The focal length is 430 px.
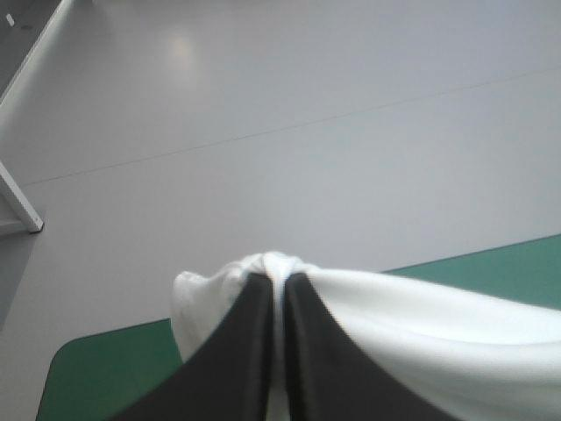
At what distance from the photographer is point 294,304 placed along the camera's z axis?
9.7 centimetres

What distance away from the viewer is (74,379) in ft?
1.96

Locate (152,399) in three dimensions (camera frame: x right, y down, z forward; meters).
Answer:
(-0.018, 0.030, 0.063)

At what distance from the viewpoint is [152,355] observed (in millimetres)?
605

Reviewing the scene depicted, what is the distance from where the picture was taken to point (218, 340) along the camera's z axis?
0.269ft

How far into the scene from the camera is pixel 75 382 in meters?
0.59

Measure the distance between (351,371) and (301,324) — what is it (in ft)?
0.06

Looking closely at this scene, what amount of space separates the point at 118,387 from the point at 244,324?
57.9cm

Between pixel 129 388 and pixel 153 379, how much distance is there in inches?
1.28

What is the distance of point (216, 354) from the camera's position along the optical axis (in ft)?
0.25

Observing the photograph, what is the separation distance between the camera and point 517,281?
0.60 metres

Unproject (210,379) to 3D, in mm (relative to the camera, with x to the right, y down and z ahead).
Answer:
(-11, 30, 69)

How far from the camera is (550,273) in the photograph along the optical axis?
60.1cm

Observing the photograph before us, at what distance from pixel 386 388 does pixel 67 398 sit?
637 millimetres

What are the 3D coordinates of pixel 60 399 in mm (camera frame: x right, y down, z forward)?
(-286, 278, 577)

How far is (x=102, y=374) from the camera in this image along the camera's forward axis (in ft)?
1.95
